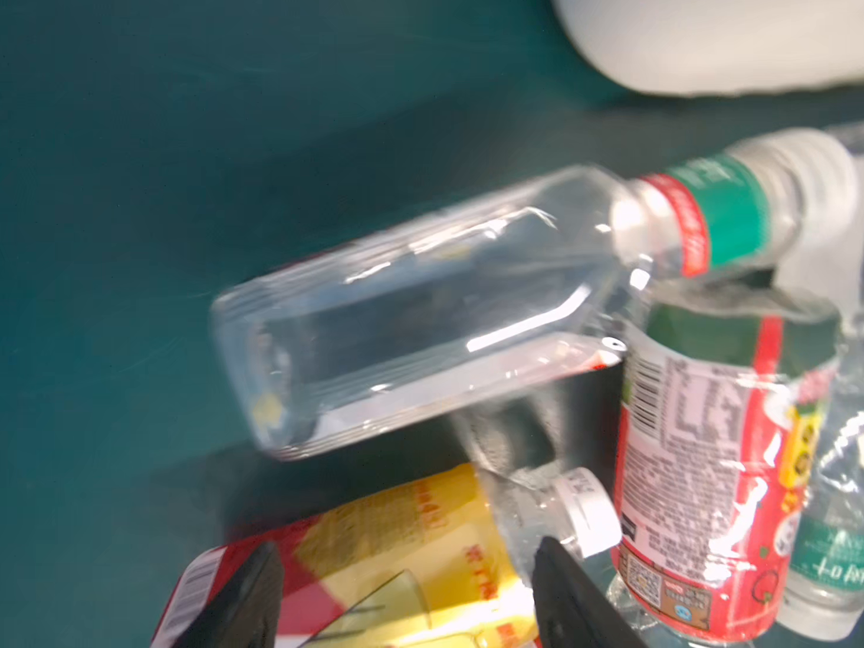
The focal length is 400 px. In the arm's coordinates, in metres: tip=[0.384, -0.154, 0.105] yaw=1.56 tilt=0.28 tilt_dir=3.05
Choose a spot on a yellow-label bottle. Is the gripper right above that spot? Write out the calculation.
Yellow-label bottle: pixel (385, 523)
Going straight down, the gripper lands at: (398, 396)
Offset right in the image ≈ -0.006 m
Offset up in the image ≈ -0.031 m
Image right, in the arm's axes = (cos(yaw), sin(yaw)) = (cos(1.56), sin(1.56)) = (0.011, 1.000)
Image up, in the arm's axes = (-sin(yaw), cos(yaw)) = (-1.000, 0.011)
Move = offset right × image right + offset up × image up = -0.006 × (0.011, 1.000) + (-0.031) × (-1.000, 0.011) = (0.031, -0.006) m
New position = tip + move = (0.384, -0.154) + (0.031, -0.006) = (0.415, -0.160) m
Distance to move = √(0.031² + (-0.006)²) = 0.032 m
Lined up (within 0.02 m)? 0.032 ≥ 0.02, so no
